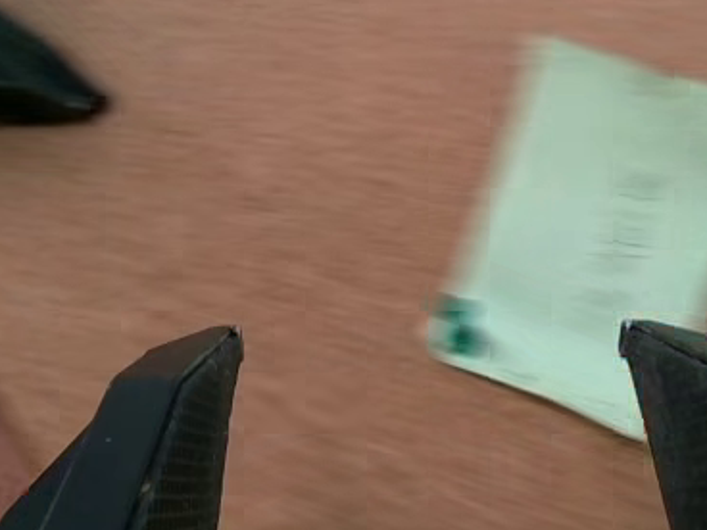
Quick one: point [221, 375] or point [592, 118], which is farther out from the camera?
point [592, 118]

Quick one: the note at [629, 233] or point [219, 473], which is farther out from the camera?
note at [629, 233]

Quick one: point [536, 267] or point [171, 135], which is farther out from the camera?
point [171, 135]

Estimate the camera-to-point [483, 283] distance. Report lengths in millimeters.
175

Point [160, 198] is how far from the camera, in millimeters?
197

